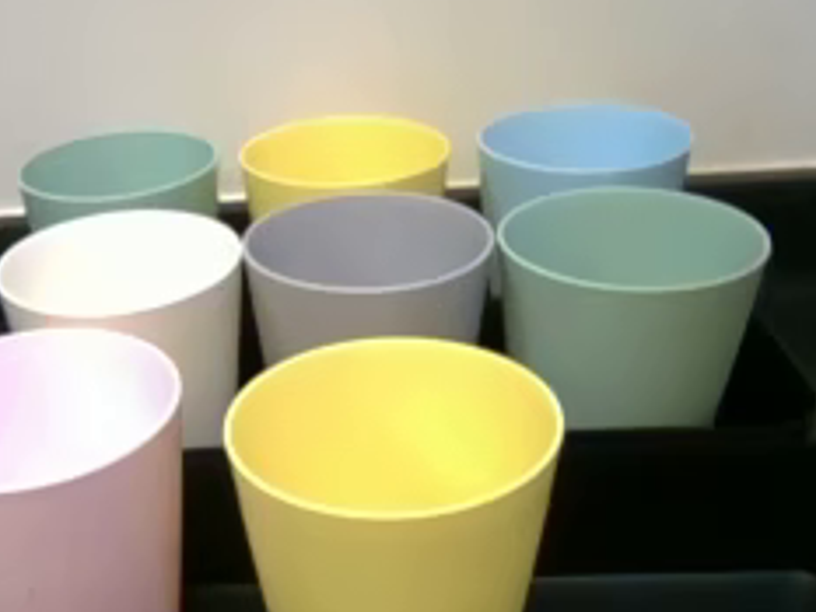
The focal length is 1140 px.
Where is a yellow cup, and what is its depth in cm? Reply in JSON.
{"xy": [390, 431], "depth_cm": 28.8}
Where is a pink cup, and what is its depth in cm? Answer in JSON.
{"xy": [26, 449], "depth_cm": 29.6}
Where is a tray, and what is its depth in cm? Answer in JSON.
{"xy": [765, 606], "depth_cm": 31.5}
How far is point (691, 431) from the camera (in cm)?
30.7
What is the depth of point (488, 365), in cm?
27.1
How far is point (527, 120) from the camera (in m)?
0.417
